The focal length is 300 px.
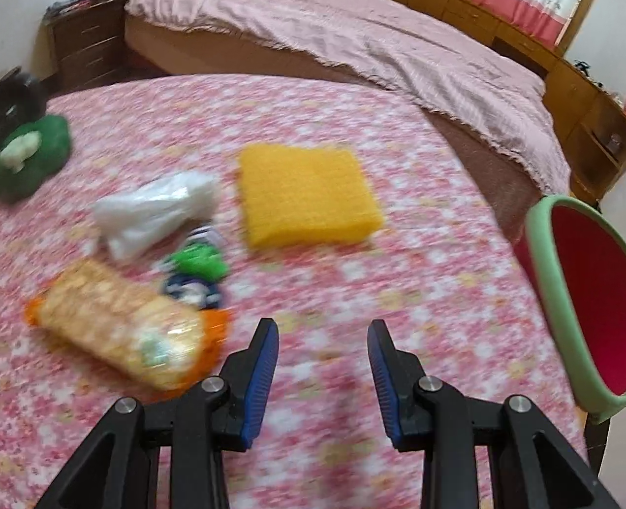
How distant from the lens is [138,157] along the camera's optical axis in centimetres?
18.6

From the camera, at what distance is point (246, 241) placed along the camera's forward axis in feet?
0.54

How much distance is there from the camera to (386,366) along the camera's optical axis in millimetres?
88

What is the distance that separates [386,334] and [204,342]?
7.1cm

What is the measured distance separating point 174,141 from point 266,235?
0.12 metres

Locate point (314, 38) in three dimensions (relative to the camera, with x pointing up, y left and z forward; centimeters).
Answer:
(58.2, 0.4, 66.7)

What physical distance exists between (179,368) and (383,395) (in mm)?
75

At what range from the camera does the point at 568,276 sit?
0.31 m

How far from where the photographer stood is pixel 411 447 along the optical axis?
0.07 metres

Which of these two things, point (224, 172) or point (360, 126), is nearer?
point (224, 172)

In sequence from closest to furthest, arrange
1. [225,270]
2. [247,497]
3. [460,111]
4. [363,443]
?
[247,497] → [363,443] → [225,270] → [460,111]

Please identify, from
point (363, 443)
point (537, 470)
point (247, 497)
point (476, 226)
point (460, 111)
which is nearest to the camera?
point (537, 470)

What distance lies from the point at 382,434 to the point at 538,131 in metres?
0.74

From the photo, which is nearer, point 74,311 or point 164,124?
point 74,311

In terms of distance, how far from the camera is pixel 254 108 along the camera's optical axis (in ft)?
0.80

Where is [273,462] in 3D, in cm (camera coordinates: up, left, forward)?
(-8.8, 1.8, 10.5)

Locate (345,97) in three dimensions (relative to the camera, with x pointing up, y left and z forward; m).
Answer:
(0.165, -0.033, 0.288)

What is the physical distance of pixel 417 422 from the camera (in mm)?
67

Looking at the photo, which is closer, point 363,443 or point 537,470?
point 537,470

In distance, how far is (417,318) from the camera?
0.517 ft

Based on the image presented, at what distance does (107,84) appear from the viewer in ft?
3.73

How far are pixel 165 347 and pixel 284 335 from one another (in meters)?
0.06

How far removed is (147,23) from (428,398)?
1501 millimetres
